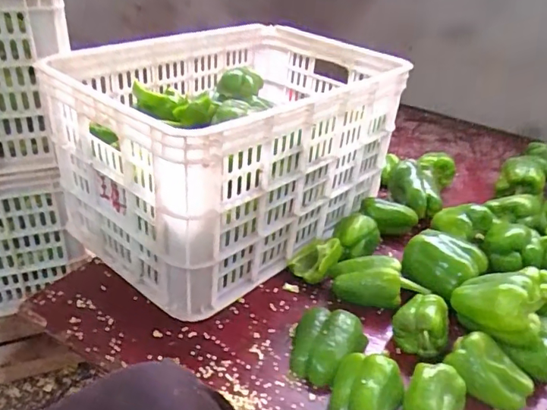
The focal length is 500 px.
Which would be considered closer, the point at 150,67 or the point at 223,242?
the point at 223,242

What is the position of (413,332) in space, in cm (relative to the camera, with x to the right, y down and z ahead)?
(18.6, 16.9, 65.6)

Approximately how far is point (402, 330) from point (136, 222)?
15.36 inches

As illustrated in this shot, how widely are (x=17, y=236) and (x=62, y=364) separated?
30.5cm

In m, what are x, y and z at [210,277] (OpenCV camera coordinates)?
(-0.085, 0.098, 0.669)

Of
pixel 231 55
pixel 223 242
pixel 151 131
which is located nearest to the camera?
pixel 151 131

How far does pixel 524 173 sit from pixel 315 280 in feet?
1.66

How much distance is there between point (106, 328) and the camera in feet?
2.20

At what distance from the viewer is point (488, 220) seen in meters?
0.76

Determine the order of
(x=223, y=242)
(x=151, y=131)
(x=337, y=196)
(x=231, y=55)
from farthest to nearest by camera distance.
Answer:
(x=231, y=55)
(x=337, y=196)
(x=223, y=242)
(x=151, y=131)

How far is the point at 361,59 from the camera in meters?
0.85

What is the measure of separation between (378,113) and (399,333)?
349 mm

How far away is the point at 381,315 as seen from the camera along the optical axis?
0.73 m

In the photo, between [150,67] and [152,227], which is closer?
[152,227]

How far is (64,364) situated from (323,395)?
2.082 feet

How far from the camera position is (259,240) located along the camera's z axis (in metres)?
0.72

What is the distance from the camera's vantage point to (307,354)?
63.9 cm

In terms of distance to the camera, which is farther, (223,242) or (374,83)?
(374,83)

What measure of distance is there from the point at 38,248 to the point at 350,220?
55.7 cm

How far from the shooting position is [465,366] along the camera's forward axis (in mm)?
604

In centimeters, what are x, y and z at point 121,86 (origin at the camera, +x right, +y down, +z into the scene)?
(-25.3, -19.9, 83.3)

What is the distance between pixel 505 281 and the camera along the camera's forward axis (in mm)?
637

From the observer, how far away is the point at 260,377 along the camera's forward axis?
0.62 metres
